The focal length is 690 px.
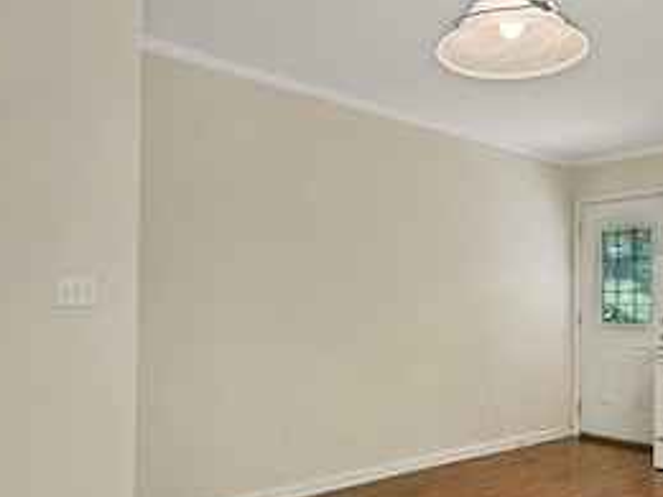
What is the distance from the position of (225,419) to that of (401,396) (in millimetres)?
1442

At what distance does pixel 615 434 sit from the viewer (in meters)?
5.84

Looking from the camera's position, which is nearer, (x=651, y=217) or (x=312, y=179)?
(x=312, y=179)

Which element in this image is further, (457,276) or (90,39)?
(457,276)

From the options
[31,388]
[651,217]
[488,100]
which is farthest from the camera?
[651,217]

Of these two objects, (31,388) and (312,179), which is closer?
(31,388)

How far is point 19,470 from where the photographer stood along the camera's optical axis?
2565 mm

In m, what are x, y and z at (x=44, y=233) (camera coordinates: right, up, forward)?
(-1.07, 0.05, 2.69)

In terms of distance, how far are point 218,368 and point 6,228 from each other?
1639mm

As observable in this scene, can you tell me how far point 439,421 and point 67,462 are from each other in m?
3.09

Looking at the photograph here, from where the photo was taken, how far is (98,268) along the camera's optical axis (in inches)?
111

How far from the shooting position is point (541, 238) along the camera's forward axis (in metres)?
6.01

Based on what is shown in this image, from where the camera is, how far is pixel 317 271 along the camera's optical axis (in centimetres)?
443

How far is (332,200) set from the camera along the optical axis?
14.9ft

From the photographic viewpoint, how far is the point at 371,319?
186 inches

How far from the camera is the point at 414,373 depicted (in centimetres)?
496

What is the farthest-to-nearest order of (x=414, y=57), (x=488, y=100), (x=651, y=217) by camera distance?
1. (x=651, y=217)
2. (x=488, y=100)
3. (x=414, y=57)

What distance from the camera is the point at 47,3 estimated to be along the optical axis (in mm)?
2752

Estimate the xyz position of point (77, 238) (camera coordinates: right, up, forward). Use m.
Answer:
(-0.98, 0.03, 2.76)

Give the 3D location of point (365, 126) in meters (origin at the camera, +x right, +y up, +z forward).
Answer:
(0.26, 0.83, 4.76)

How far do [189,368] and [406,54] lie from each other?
213 centimetres

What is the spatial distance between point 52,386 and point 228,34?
6.62 feet

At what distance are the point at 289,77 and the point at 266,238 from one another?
3.32ft
